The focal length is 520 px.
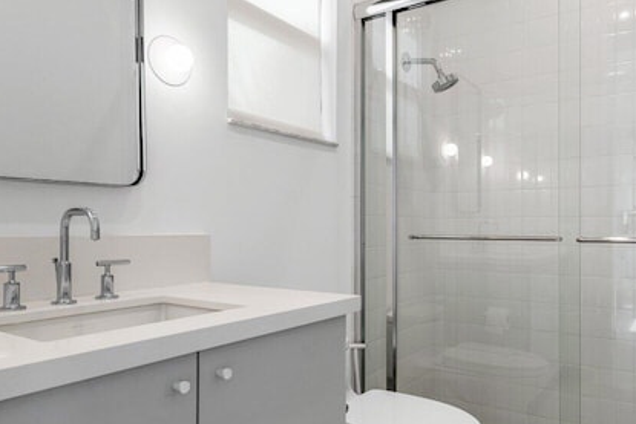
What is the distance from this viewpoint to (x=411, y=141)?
236 cm

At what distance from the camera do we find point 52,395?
702 mm

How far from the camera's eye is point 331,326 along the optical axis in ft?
3.88

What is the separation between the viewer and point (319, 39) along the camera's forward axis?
222 centimetres

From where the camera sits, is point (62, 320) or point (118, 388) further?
point (62, 320)

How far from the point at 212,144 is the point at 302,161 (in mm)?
446

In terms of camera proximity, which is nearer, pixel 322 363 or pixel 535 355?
pixel 322 363

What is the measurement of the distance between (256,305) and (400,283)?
1332 millimetres

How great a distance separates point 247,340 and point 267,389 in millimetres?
109

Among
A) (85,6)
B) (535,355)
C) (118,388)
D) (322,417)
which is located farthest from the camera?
(535,355)

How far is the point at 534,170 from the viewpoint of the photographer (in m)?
2.17

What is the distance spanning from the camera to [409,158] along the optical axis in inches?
92.9

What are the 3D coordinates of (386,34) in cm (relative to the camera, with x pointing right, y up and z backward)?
(32, 80, -238)

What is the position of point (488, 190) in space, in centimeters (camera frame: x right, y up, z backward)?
(75, 9, -223)

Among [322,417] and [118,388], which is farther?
[322,417]

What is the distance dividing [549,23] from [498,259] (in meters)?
0.98

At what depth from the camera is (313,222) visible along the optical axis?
208 centimetres

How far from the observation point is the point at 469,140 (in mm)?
2256

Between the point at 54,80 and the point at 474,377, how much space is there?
1.88 m

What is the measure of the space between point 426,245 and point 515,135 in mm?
615

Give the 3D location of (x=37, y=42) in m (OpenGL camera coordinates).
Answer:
(-0.66, 0.40, -1.33)

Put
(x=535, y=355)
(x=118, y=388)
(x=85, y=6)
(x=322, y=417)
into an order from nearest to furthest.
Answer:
(x=118, y=388) < (x=322, y=417) < (x=85, y=6) < (x=535, y=355)

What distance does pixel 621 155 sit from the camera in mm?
2092
